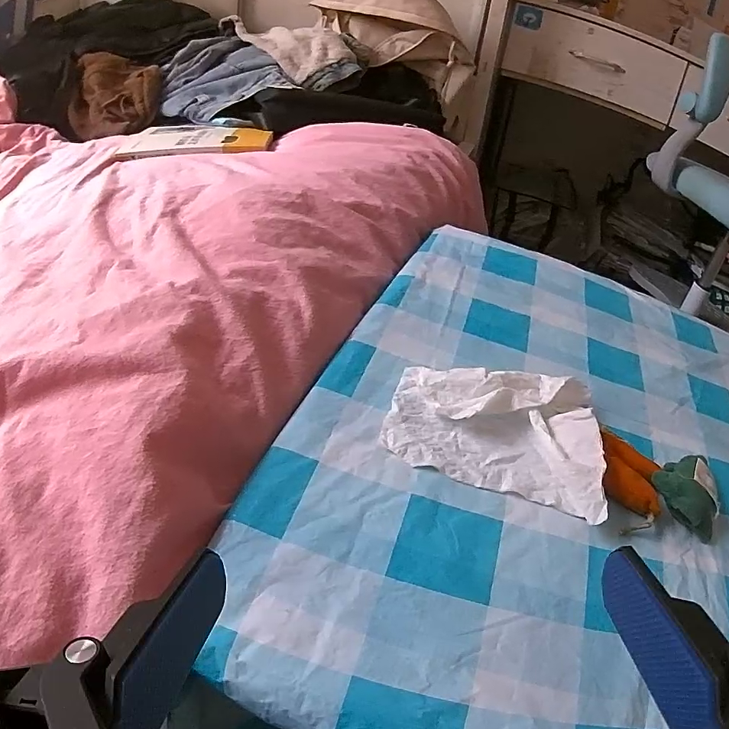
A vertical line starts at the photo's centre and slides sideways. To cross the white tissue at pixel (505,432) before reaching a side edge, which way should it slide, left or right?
right
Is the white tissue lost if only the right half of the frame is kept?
no
